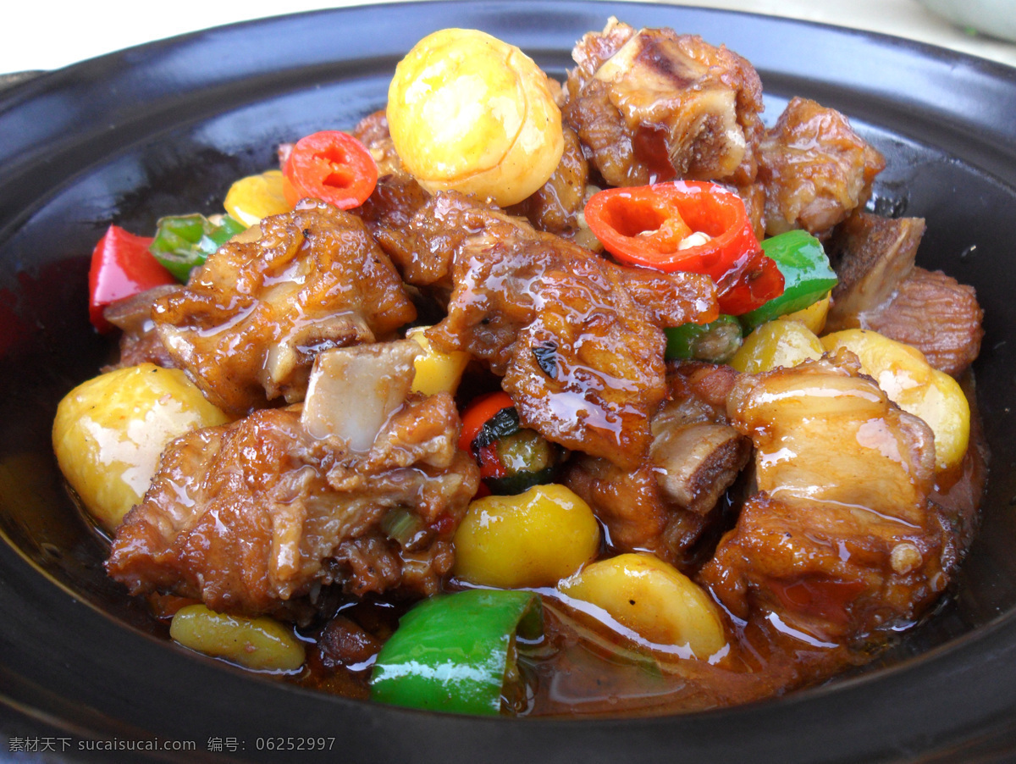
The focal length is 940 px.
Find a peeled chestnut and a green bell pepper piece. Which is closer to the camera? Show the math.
Peeled chestnut: pixel (474, 116), depth ≈ 14.7 cm
Green bell pepper piece: pixel (455, 650), depth ≈ 12.3 cm
Comparison: 12.3 < 14.7
Answer: green bell pepper piece
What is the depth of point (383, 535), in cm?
13.6
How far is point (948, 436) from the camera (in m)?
0.16
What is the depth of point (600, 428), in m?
0.14
